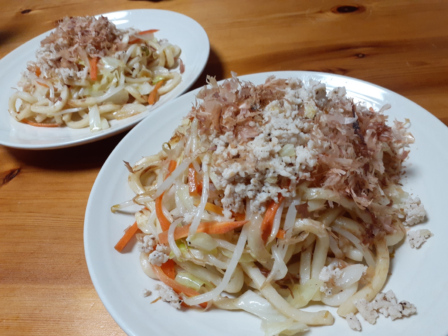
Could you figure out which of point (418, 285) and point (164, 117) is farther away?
Point (164, 117).
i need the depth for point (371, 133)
256 mm.
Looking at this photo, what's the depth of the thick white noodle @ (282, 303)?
228 mm.
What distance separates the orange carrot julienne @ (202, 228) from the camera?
236 mm.
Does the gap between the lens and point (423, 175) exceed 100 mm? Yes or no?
Yes.
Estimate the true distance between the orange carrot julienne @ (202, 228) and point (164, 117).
125 mm.
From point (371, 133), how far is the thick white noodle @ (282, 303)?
116 mm.
